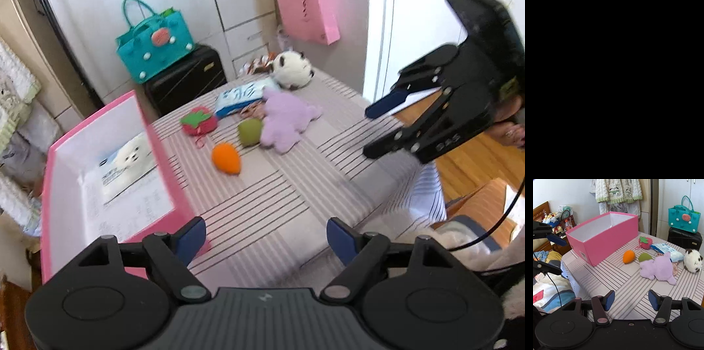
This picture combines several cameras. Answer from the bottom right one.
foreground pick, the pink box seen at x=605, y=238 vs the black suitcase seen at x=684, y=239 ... the pink box
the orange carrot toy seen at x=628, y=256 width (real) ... 1.8 inches
